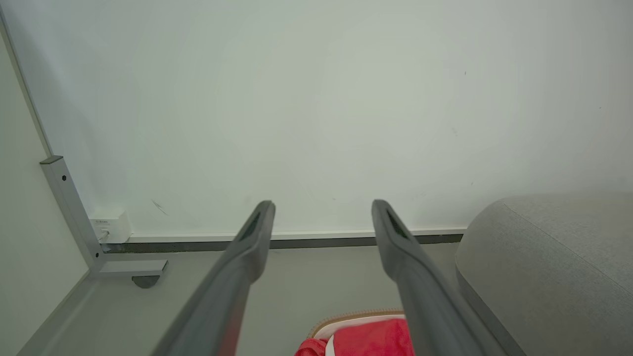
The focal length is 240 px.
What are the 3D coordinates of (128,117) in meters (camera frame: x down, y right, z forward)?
(-0.182, -0.487, 0.608)

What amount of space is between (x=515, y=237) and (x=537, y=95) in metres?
0.497

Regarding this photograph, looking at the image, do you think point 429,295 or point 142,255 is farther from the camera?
point 142,255

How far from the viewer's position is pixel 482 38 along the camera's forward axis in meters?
0.617

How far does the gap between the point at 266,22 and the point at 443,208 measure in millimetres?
798

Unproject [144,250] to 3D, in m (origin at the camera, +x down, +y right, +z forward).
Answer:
(0.204, -0.562, 0.767)

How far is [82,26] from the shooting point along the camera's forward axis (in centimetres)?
50.9

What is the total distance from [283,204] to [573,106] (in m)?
0.986

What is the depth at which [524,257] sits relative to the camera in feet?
1.569

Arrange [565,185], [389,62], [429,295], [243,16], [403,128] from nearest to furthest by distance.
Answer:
[429,295] < [243,16] < [389,62] < [403,128] < [565,185]

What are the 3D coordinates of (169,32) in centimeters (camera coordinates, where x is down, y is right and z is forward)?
(-35.8, -33.8, 53.8)

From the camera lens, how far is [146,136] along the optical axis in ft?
2.082

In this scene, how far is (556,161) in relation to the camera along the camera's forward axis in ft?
2.705

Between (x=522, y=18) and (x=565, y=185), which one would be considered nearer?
(x=522, y=18)

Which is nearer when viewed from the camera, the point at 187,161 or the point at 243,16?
the point at 243,16

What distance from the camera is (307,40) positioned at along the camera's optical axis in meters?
0.579

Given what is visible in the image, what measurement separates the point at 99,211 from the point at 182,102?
1.428ft

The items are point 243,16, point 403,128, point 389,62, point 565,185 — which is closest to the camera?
point 243,16

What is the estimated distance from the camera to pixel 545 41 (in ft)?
2.078

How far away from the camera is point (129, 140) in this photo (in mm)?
633

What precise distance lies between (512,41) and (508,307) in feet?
2.227

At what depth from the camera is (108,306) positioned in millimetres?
609

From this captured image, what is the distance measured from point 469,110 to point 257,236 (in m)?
0.816
